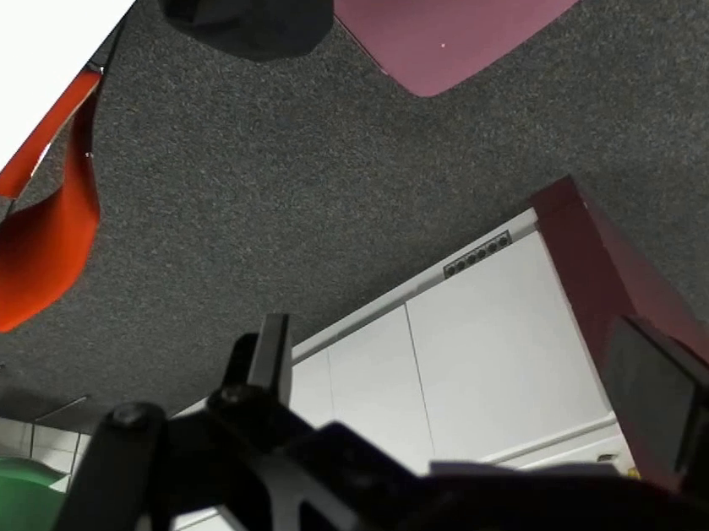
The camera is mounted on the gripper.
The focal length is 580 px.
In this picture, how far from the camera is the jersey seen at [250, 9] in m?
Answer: 0.63 m.
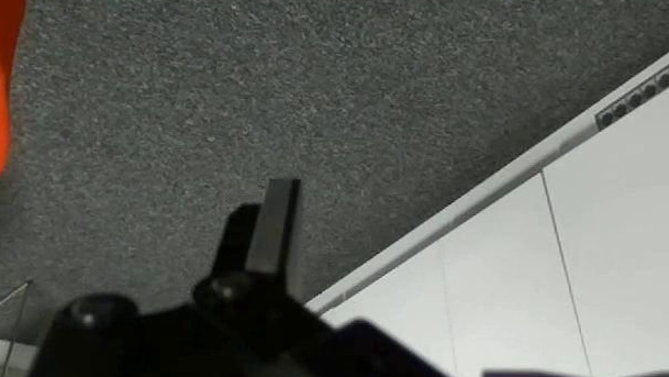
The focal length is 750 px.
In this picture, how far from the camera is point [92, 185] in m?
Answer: 2.39 m.
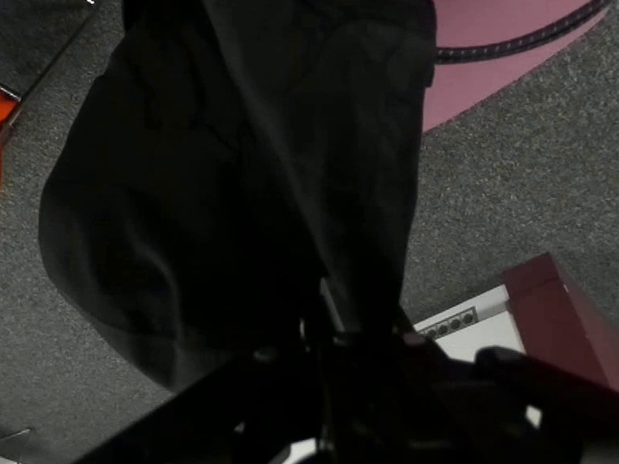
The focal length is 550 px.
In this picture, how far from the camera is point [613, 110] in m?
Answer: 1.50 m.
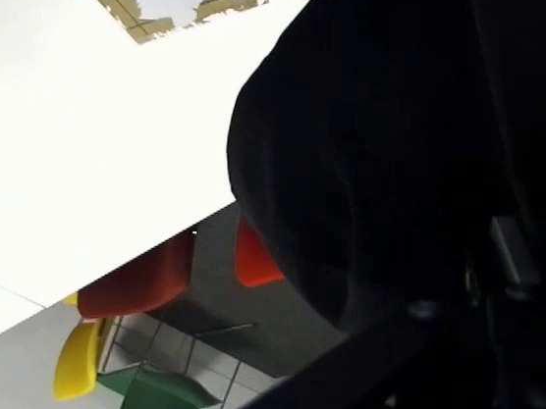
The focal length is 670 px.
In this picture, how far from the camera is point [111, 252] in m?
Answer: 1.50 m.
